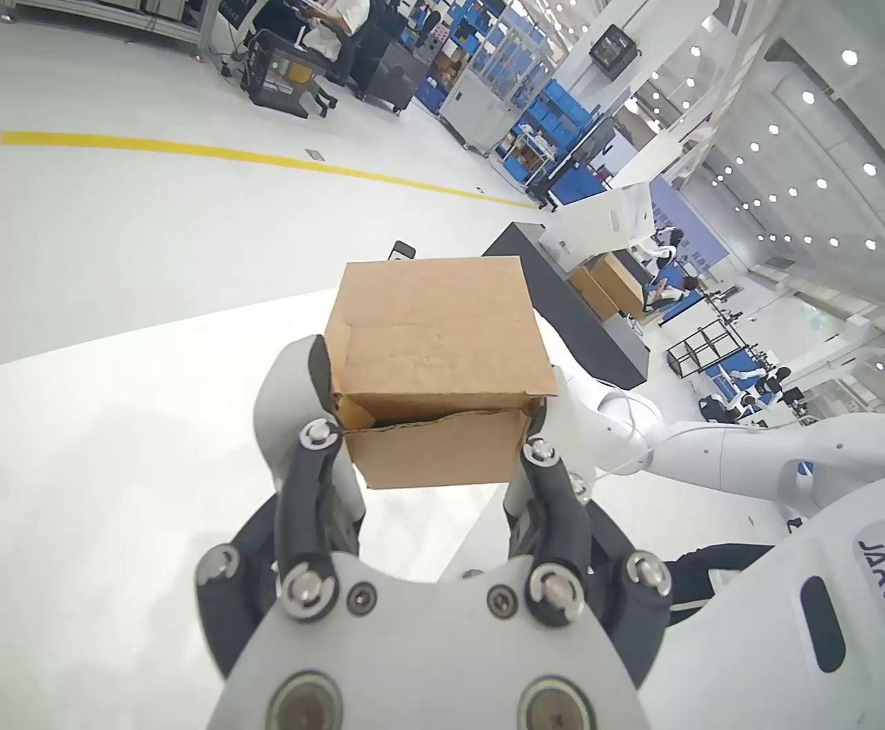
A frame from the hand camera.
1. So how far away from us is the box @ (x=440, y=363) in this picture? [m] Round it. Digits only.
0.11
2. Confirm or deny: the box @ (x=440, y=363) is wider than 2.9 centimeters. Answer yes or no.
yes
